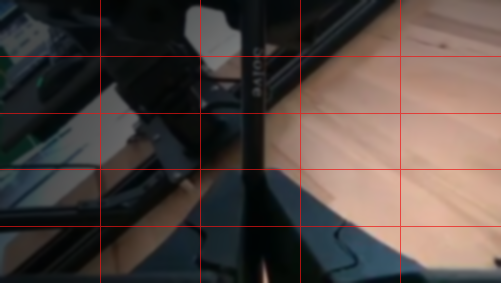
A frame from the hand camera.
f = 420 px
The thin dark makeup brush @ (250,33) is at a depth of 3.7 inches.
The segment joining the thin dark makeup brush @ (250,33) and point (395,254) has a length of 2.1 inches.
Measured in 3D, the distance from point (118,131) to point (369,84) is 16.7 inches.
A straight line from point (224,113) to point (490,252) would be 12.5 inches long.
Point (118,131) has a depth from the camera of 27.5 inches.
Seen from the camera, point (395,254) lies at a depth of 2.7 inches.
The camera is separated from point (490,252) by 11.6 inches.
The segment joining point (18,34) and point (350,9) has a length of 115.5 inches.
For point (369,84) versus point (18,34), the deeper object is point (18,34).
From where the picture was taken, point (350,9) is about 21.6 inches away.
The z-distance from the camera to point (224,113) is 20.7 inches.
